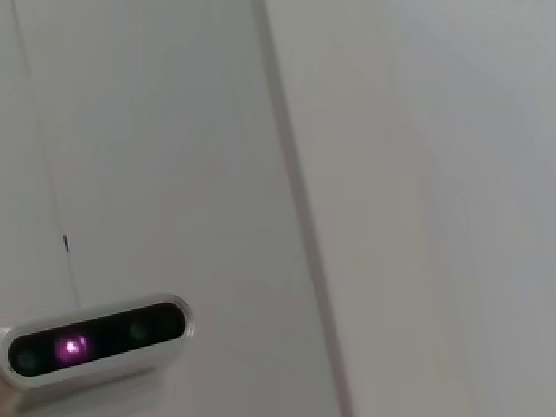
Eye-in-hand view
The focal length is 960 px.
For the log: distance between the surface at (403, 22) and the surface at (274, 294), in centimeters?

Approximately 55.6 cm.

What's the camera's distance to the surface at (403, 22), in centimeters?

Approximately 103.4 cm.

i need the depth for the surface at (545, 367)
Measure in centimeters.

Approximately 90.3 cm.

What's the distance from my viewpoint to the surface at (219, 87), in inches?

Approximately 58.5 in.

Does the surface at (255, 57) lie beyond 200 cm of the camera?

Nope.

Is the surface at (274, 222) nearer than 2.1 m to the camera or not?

Yep.

